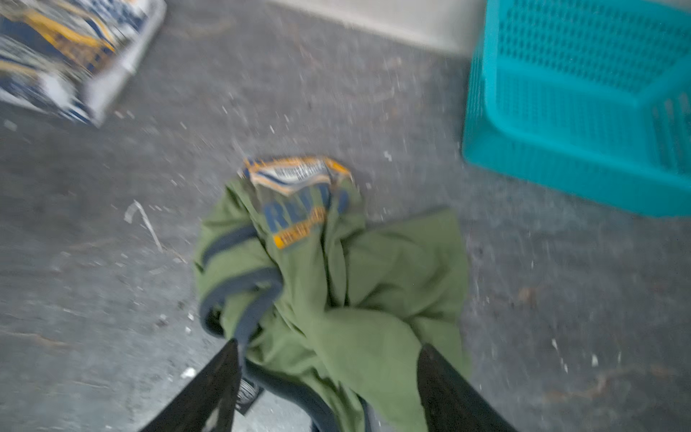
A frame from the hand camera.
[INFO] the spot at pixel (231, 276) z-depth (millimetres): 235
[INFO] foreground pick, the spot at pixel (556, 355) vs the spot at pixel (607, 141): spot at pixel (556, 355)
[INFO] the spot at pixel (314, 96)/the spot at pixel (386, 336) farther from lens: spot at pixel (314, 96)
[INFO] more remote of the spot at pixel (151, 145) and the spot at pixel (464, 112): spot at pixel (464, 112)
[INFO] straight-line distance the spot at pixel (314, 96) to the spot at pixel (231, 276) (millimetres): 261
